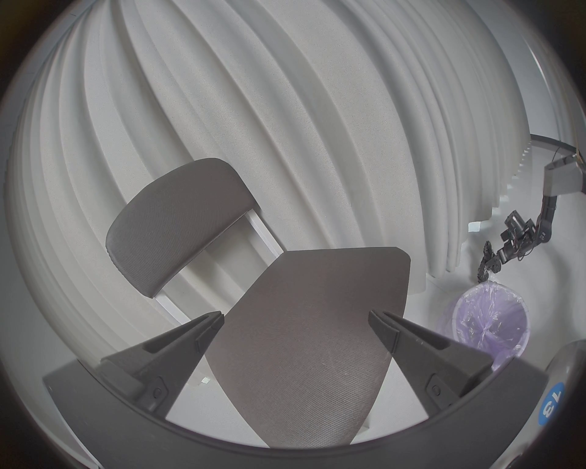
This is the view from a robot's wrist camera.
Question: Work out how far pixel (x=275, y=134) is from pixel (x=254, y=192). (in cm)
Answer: roughly 16.5 cm

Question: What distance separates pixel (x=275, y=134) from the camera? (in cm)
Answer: Maybe 32.7 cm.

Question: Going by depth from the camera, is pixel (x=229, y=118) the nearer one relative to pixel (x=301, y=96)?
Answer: No

